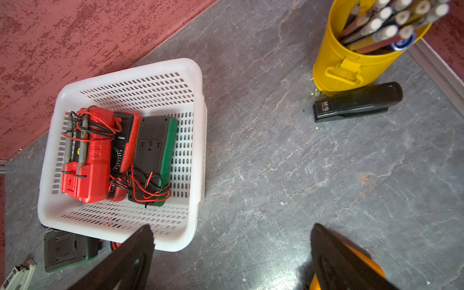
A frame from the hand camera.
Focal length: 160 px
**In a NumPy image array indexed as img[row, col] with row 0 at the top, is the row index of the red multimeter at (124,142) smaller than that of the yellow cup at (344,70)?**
No.

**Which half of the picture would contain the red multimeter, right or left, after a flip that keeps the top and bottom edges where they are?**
Right.

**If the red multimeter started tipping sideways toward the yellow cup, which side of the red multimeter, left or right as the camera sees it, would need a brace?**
Right.

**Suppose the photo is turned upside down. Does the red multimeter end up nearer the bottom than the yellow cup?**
No.

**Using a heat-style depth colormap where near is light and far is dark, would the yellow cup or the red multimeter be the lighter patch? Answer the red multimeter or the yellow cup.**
The yellow cup.

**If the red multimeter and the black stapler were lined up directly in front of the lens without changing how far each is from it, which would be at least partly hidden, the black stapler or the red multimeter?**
The red multimeter.

